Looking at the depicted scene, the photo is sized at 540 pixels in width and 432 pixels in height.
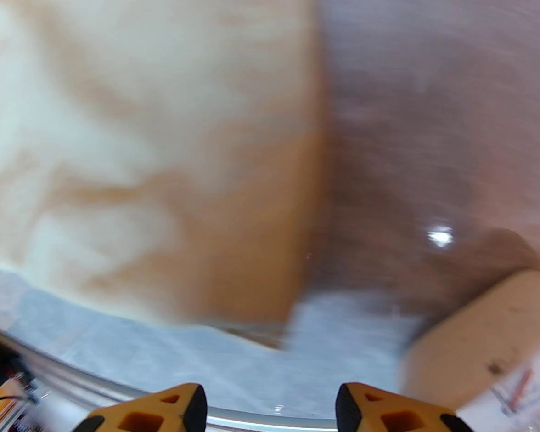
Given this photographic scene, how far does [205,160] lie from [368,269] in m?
0.068

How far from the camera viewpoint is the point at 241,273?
114 millimetres

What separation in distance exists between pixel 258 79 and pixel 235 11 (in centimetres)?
2.7

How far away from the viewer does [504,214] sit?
0.082 meters

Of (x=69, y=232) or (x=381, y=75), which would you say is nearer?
(x=381, y=75)

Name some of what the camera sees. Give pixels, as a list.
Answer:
- white rounded case [471, 332]

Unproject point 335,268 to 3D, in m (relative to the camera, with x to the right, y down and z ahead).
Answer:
(0.023, 0.018, 0.106)

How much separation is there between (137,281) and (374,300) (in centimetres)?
9.7

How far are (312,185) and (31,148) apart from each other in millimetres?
147

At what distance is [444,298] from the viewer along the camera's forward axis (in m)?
0.097

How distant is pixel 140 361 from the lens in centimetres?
15.6

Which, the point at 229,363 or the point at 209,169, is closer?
the point at 209,169

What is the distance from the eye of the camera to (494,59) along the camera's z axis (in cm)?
6.8

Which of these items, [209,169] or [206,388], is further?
[206,388]

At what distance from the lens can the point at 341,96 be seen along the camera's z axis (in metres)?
0.087

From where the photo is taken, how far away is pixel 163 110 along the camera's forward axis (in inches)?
4.03

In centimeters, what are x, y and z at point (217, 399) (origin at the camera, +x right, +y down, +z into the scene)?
(-2.9, 10.2, 14.8)

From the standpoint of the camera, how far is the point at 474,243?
0.088 metres
